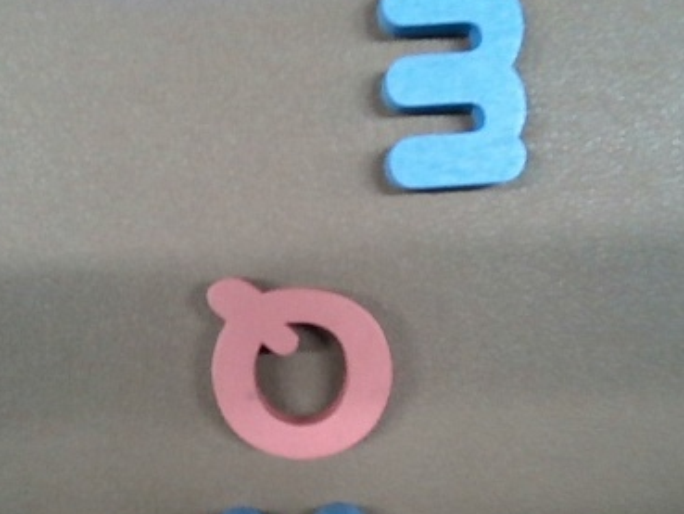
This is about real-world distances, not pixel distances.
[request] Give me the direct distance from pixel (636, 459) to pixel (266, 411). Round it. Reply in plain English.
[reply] My estimate is 7 centimeters.
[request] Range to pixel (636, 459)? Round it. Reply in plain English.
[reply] That's 14 centimeters.
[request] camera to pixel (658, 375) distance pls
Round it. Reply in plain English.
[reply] It's 14 centimeters away.
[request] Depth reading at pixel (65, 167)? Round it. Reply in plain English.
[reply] It's roughly 13 centimeters from the lens.
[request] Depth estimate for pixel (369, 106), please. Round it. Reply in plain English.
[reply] Roughly 13 centimeters from the viewpoint.
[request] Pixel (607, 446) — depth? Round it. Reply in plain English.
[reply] It's roughly 14 centimeters from the lens.
